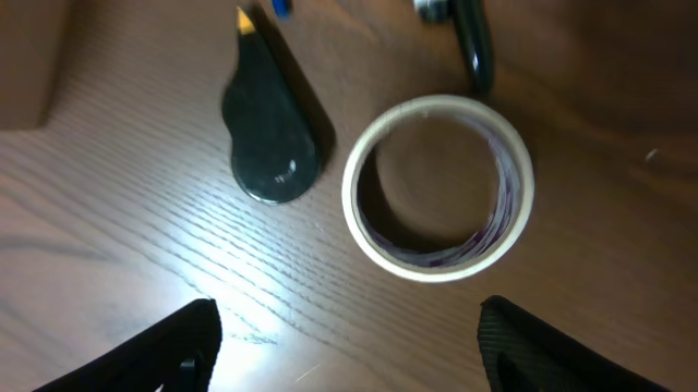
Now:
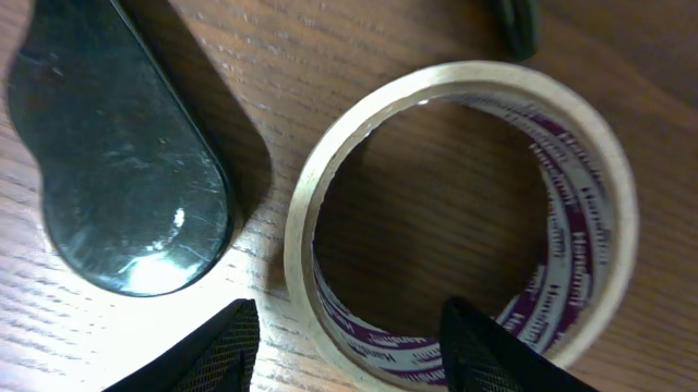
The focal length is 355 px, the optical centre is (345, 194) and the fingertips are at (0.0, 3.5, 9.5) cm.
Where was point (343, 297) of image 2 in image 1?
[370, 220]
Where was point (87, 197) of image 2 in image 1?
[252, 155]
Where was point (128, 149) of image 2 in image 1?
[273, 133]
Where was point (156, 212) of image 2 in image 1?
[282, 164]
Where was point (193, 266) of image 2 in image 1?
[297, 191]
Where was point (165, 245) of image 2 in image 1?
[285, 180]
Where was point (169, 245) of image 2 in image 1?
[287, 180]
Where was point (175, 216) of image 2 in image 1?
[291, 166]
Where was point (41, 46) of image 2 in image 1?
[240, 81]
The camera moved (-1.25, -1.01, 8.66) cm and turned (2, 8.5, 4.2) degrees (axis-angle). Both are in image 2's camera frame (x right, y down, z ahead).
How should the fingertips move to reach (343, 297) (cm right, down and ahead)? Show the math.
In image 1: (370, 220)
Lens distortion: small
With the camera's turn undone = (370, 220) rotated by (-2, -8.5, -4.2) degrees = (320, 233)
Disparity in y = 233 − 297 = -64 px
Pixels from centre = 233 − 194 = 39 px
Depth = (focal length × move down − pixels from centre × move ahead) / disparity = (355 × (-1.01) − 39 × 8.66) / (-64) = (-358.55 − 337.74) / (-64) = -696.29 / (-64) = 10.9 cm
Right of the camera = (x − centre x) × depth / focal length = (343 − 345) × 10.9 / 355 = -0.1 cm
Down from the camera = (y − centre y) × depth / focal length = (297 − 194) × 10.9 / 355 = 3.2 cm
Offset = (right, down, depth) − fingertips = (-0.1, 3.2, 10.9) − (0.0, 3.5, 9.5) = (-0.1, -0.3, 1.4) cm
Would closing now pinch that exact spot? maybe
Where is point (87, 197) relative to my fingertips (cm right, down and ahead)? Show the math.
In image 1: (252, 155)
Lens distortion: small
With the camera's turn undone = (252, 155) rotated by (-2, -8.5, -4.2) degrees = (191, 175)
Disparity in x = 191 − 87 = 104 px
Pixels from centre = 191 − 345 = -154 px
Depth = (focal length × move right − pixels from centre × move ahead) / disparity = (355 × (-1.25) − (-154) × 8.66) / 104 = (-443.75 − (-1333.64)) / 104 = 889.89 / 104 = 8.6 cm
Right of the camera = (x − centre x) × depth / focal length = (87 − 345) × 8.6 / 355 = -6.3 cm
Down from the camera = (y − centre y) × depth / focal length = (197 − 194) × 8.6 / 355 = 0.1 cm
Offset = (right, down, depth) − fingertips = (-6.3, 0.1, 8.6) − (0.0, 3.5, 9.5) = (-6.3, -3.4, -0.9) cm
Would closing now pinch that exact spot? no
